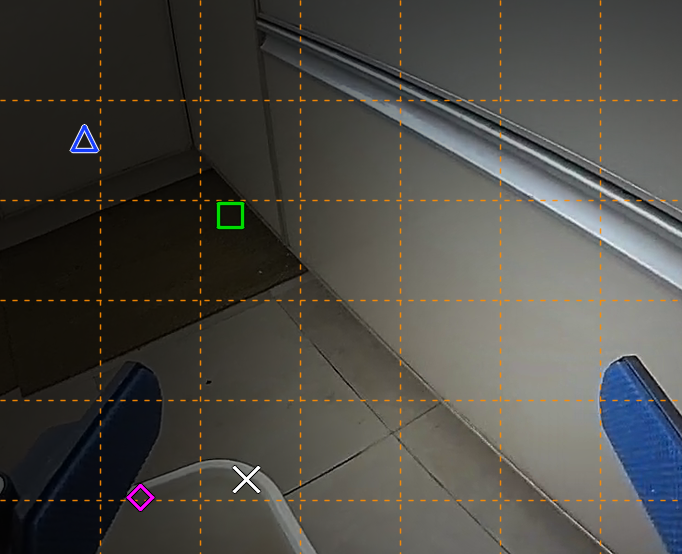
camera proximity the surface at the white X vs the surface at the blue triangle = surface at the white X
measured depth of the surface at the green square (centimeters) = 101.1
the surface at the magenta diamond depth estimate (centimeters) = 32.6
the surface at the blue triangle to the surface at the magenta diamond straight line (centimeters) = 78.3
